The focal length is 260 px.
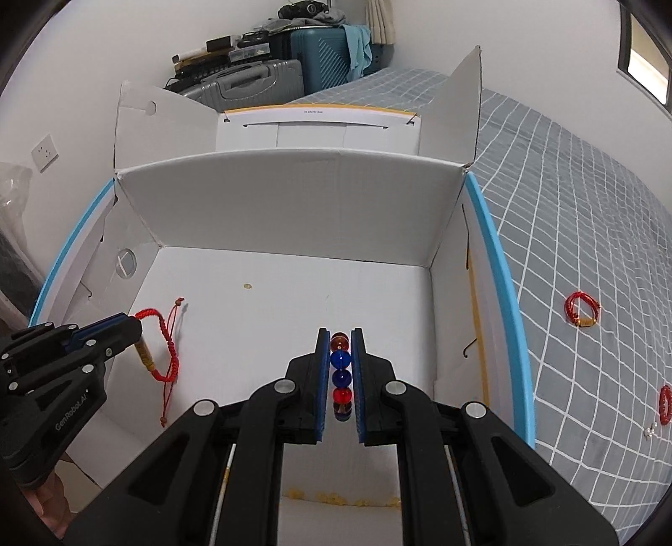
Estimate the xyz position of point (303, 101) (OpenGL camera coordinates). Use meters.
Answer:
(-0.121, 0.522, -0.656)

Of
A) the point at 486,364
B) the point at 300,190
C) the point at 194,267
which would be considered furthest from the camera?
the point at 194,267

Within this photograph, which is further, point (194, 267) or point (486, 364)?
point (194, 267)

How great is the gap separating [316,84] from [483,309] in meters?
0.939

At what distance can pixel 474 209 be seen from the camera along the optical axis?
0.145 m

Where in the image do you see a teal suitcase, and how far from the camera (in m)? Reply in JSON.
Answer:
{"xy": [324, 59], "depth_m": 0.680}

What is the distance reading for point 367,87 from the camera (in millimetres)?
738

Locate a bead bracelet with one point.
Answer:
[340,378]

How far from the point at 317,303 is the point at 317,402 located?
16.1 centimetres

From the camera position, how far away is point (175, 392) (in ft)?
0.582

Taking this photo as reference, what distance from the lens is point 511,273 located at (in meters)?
0.257

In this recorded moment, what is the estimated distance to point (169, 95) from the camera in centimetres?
22.5

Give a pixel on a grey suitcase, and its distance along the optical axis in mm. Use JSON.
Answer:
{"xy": [252, 82], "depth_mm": 584}

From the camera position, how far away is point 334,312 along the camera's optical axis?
22.6 centimetres

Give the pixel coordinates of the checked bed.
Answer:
(588, 202)

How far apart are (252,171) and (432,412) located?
195 mm

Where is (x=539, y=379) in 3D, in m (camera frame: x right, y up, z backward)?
(0.188, -0.101, -0.179)

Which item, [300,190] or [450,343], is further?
[300,190]

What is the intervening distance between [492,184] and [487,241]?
35.3cm

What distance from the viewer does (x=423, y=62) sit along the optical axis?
82.0 centimetres

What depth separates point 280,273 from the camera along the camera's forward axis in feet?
0.820
